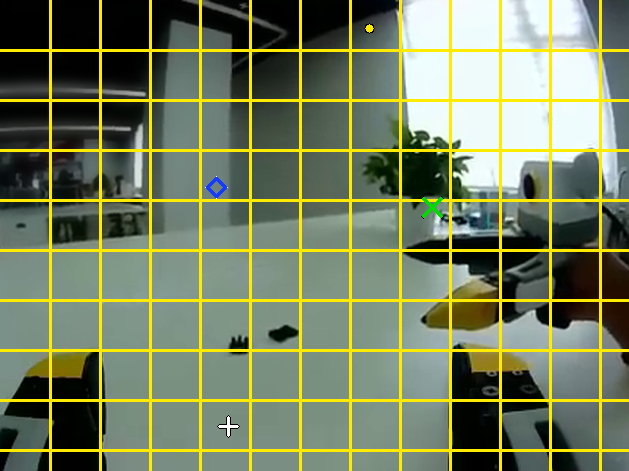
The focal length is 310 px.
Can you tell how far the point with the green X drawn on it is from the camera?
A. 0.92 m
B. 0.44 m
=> A
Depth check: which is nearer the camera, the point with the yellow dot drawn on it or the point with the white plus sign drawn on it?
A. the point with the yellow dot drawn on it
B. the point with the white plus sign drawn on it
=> B
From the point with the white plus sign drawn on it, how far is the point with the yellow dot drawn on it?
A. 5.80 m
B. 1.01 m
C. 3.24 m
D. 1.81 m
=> C
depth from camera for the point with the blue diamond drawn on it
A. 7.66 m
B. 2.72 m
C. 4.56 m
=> B
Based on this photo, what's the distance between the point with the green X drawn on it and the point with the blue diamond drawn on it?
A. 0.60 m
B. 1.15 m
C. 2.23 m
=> C
